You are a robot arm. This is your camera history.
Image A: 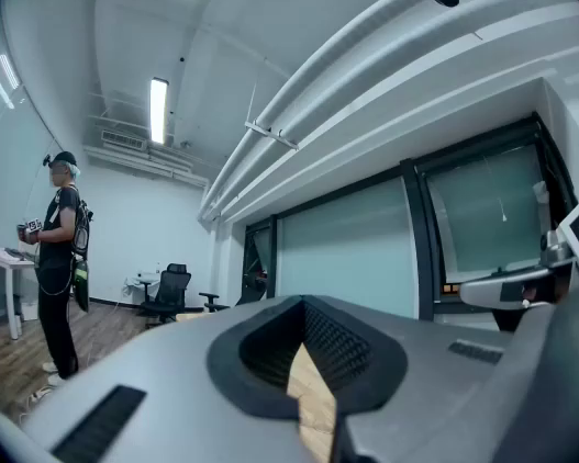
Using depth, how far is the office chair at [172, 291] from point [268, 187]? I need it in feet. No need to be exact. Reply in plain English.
Around 7 ft.
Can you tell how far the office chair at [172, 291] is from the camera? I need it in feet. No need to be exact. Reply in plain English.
It's roughly 7 ft from the lens.
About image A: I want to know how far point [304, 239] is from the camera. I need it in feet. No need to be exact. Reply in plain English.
It's about 5 ft away.
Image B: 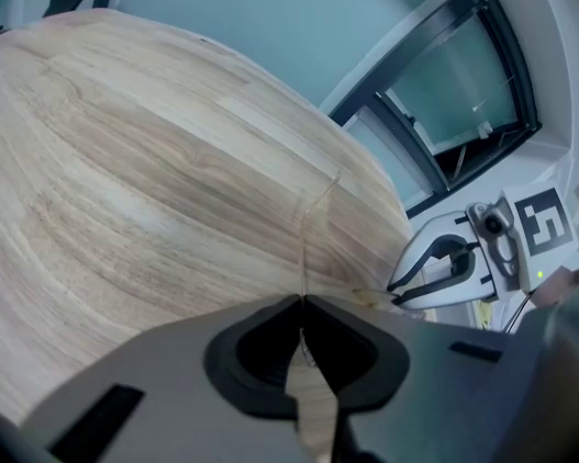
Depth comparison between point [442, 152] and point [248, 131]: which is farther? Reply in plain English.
Point [442, 152] is further.
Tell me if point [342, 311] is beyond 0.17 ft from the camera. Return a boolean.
True
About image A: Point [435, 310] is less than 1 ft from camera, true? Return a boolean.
False
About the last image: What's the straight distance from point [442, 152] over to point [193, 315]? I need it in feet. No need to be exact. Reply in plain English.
Just about 5 ft.
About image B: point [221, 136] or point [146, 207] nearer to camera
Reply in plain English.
Point [146, 207] is nearer the lens.
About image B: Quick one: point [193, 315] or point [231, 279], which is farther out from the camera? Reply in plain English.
It would be point [231, 279].
